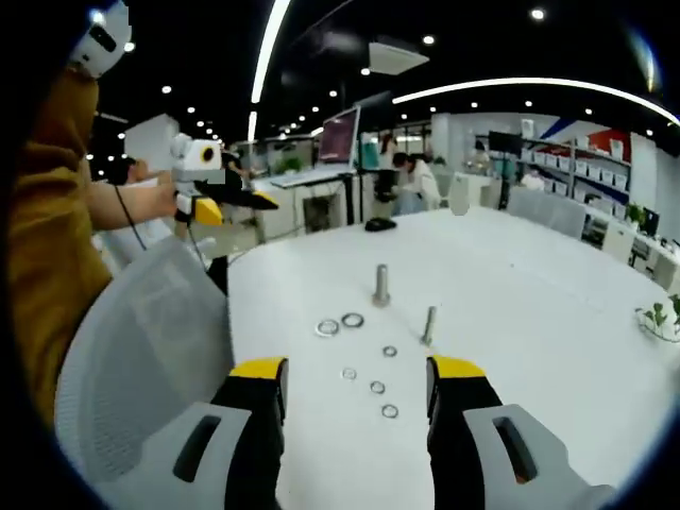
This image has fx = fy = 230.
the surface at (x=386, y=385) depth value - 0.231 m
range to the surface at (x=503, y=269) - 0.476 m
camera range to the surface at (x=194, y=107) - 2.698 m
